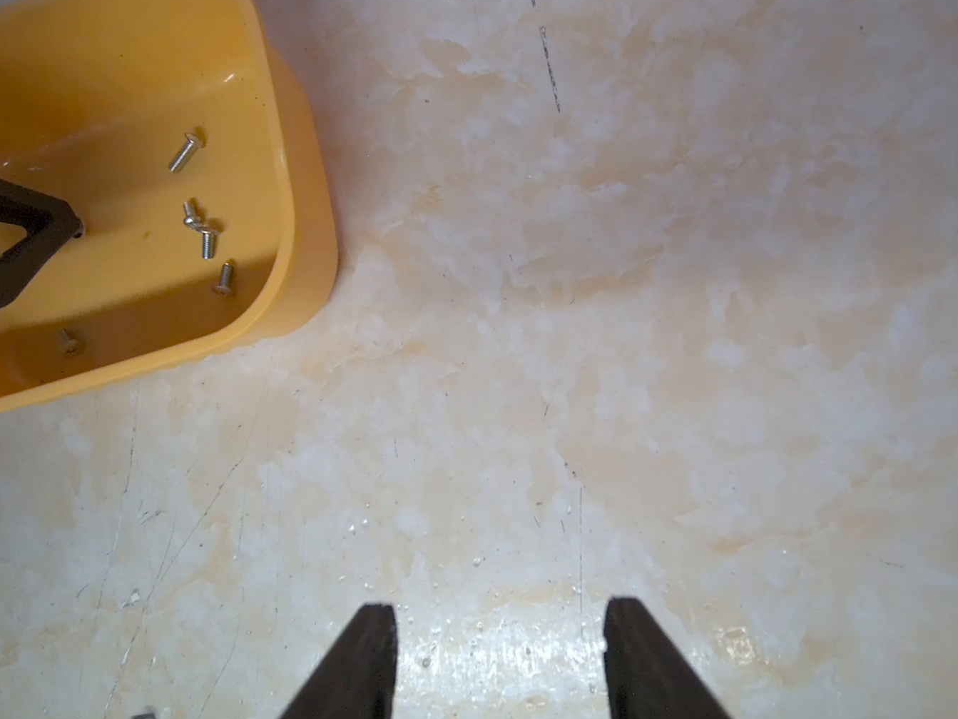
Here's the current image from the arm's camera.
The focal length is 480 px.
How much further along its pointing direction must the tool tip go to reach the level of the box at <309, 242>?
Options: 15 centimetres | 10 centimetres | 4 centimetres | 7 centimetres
15 centimetres
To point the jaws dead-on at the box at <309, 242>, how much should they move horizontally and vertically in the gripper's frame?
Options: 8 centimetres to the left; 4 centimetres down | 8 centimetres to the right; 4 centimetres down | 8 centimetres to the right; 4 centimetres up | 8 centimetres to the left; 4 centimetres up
8 centimetres to the left; 4 centimetres up
